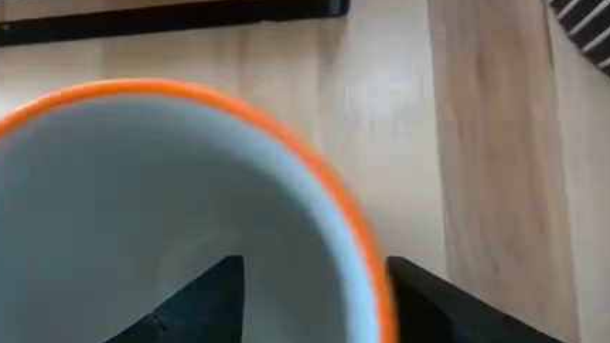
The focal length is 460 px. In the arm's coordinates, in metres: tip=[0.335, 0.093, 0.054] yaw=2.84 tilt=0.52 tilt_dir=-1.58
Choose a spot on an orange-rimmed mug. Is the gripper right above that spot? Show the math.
Orange-rimmed mug: at (19, 250)
Spot straight below the gripper: (334, 273)
Error right in the picture ≈ -0.067 m
Error up in the picture ≈ 0.006 m
Picture right, in the arm's axes = (cos(yaw), sin(yaw)) = (cos(2.84), sin(2.84)) = (-0.955, 0.297)
Picture up, in the arm's axes = (-sin(yaw), cos(yaw)) = (-0.297, -0.955)
Move = error right × picture right + error up × picture up = -0.067 × (-0.955, 0.297) + 0.006 × (-0.297, -0.955) = (0.062, -0.026) m
Goal = tip + move = (0.335, 0.093) + (0.062, -0.026) = (0.397, 0.067) m
Length of the move = √(0.062² + (-0.026)²) = 0.067 m
Lined up (within 0.02 m)? 0.067 ≥ 0.02, so no
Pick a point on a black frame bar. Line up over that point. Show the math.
Black frame bar: at (302, 3)
Spot straight below the gripper: (334, 273)
Error right in the picture ≈ -0.011 m
Error up in the picture ≈ 0.105 m
Picture right, in the arm's axes = (cos(yaw), sin(yaw)) = (cos(2.84), sin(2.84)) = (-0.955, 0.297)
Picture up, in the arm's axes = (-sin(yaw), cos(yaw)) = (-0.297, -0.955)
Move = error right × picture right + error up × picture up = -0.011 × (-0.955, 0.297) + 0.105 × (-0.297, -0.955) = (-0.021, -0.104) m
Goal = tip + move = (0.335, 0.093) + (-0.021, -0.104) = (0.314, -0.011) m
Length of the move = √((-0.021)² + (-0.104)²) = 0.106 m
Lined up to begin with (within 0.02 m)? 0.106 ≥ 0.02, so no
